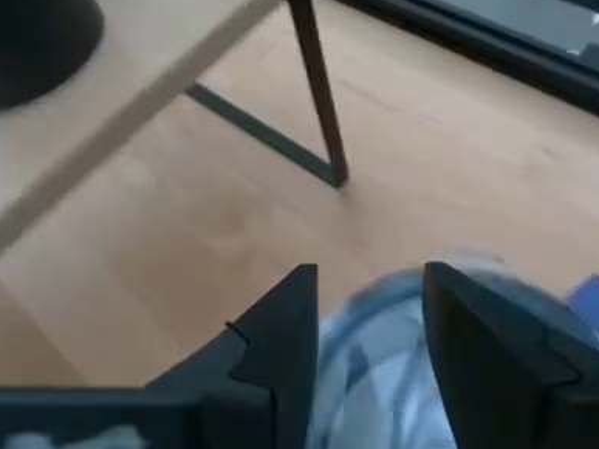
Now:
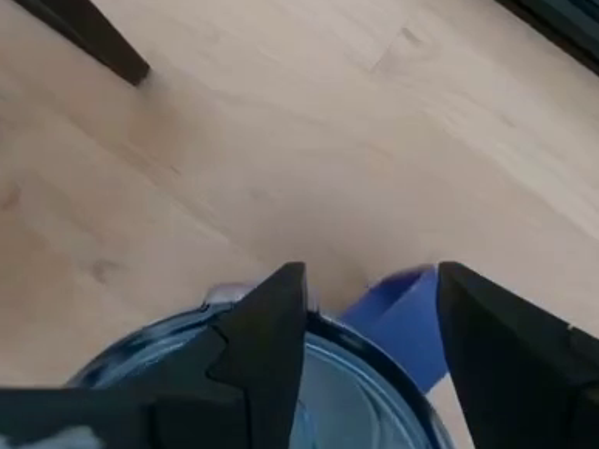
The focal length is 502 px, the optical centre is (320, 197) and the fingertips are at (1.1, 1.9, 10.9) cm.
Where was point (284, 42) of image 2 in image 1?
[447, 158]
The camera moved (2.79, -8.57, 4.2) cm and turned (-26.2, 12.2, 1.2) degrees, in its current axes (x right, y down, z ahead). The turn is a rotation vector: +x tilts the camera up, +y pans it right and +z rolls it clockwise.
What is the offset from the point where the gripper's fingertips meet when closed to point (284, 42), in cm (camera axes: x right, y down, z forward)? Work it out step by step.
In image 1: (447, 158)
Lens distortion: small
Without the rotation = (447, 158) rotated by (26.2, -12.2, -1.2) degrees = (343, -97)
Parallax in y = -97 - 42 = -139 px
Pixels from centre = -97 - 197 = -294 px
Depth = (focal length × move down - pixels from centre × move ahead) / parallax = (502 × (-8.57) - (-294) × 4.2) / (-139) = (-4302.14 - (-1234.8)) / (-139) = -3067.34 / (-139) = 22.1 cm
Right of the camera = (x - centre x) × depth / focal length = (284 - 320) × 22.1 / 502 = -1.6 cm
Down from the camera = (y - centre y) × depth / focal length = (42 - 197) × 22.1 / 502 = -6.8 cm
Offset = (right, down, depth) - fingertips = (-1.6, -6.8, 22.1) - (1.1, 1.9, 10.9) = (-2.7, -8.7, 11.2) cm
Between the fingers? no
